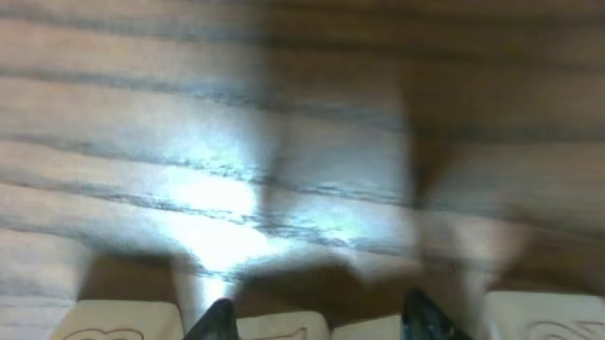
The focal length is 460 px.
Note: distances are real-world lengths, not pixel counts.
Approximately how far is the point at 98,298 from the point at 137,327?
0.060 feet

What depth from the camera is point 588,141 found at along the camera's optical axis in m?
0.099

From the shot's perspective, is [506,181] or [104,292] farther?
[104,292]

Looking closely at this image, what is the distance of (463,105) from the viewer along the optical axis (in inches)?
3.87

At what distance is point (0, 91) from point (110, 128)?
0.085 ft

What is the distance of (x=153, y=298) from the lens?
0.125 meters

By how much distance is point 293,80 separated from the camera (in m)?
0.099

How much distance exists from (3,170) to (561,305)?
0.460 feet

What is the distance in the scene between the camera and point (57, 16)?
97mm

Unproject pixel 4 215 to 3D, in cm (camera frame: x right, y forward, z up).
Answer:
(-7.6, 11.8, -1.2)

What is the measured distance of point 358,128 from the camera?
102 mm

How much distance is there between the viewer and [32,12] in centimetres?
9.7

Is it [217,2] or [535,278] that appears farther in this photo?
[535,278]

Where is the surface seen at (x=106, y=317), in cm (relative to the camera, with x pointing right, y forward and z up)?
(-5.0, 11.9, -3.8)

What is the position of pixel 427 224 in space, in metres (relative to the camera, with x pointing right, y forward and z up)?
(0.030, 0.110, -0.013)

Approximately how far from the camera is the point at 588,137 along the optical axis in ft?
0.325

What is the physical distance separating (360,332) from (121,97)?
8.2 centimetres

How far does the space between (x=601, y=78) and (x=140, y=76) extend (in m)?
0.098

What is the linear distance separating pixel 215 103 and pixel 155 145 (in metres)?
0.018

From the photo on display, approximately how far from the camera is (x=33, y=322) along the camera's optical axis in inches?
5.18
